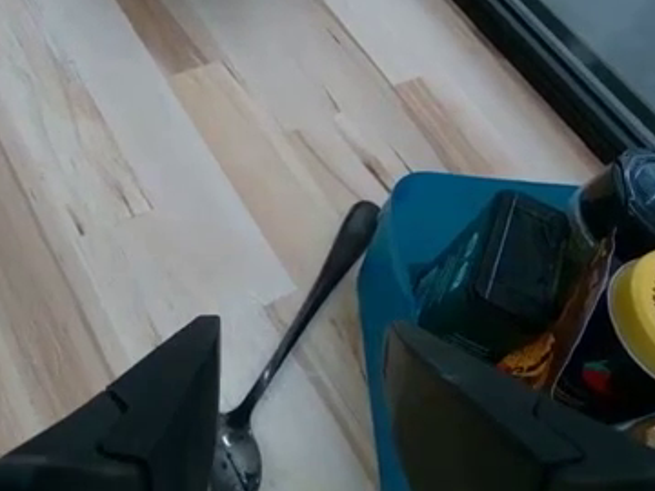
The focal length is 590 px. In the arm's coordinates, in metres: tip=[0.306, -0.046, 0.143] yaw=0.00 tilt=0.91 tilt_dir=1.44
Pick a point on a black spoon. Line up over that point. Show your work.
Black spoon: pixel (235, 479)
Spot straight below the gripper: (212, 483)
Gap right in the image ≈ 0.007 m
Gap up in the image ≈ -0.001 m
Image right, in the arm's axes = (cos(yaw), sin(yaw)) = (cos(0.00), sin(0.00)) = (1.000, 0.000)
Image up, in the arm's axes = (-sin(yaw), cos(yaw)) = (0.000, 1.000)
Move = gap right × image right + gap up × image up = 0.007 × (1.000, 0.000) + (-0.001) × (0.000, 1.000) = (0.007, -0.001) m
Goal = tip + move = (0.306, -0.046) + (0.007, -0.001) = (0.313, -0.047) m
Distance to move = √(0.007² + (-0.001)²) = 0.007 m
Lined up before moving (within 0.02 m)? 0.007 < 0.02, so yes
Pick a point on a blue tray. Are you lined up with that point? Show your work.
Blue tray: pixel (437, 202)
Spot straight below the gripper: (212, 483)
Gap right in the image ≈ 0.091 m
Gap up in the image ≈ 0.112 m
Image right, in the arm's axes = (cos(yaw), sin(yaw)) = (cos(0.00), sin(0.00)) = (1.000, 0.000)
Image up, in the arm's axes = (-sin(yaw), cos(yaw)) = (0.000, 1.000)
Move = gap right × image right + gap up × image up = 0.091 × (1.000, 0.000) + 0.112 × (0.000, 1.000) = (0.091, 0.112) m
Goal = tip + move = (0.306, -0.046) + (0.091, 0.112) = (0.397, 0.066) m
Distance to move = √(0.091² + 0.112²) = 0.144 m
Lined up (within 0.02 m)? 0.144 ≥ 0.02, so no
